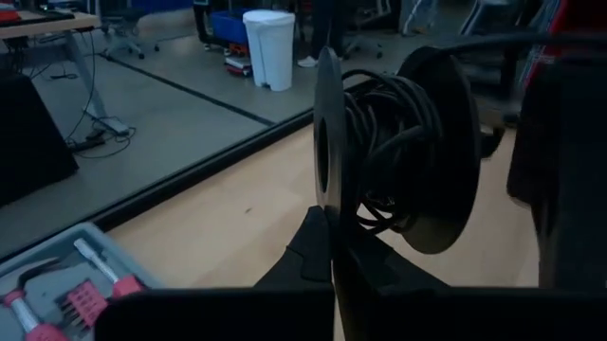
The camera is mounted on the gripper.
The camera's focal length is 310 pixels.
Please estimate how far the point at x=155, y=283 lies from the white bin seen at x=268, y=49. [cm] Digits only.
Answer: 266.4
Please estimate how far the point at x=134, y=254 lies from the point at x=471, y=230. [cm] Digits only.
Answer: 34.8
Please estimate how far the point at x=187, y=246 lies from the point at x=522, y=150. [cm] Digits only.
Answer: 29.4
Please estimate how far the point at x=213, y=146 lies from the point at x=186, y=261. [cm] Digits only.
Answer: 183.1
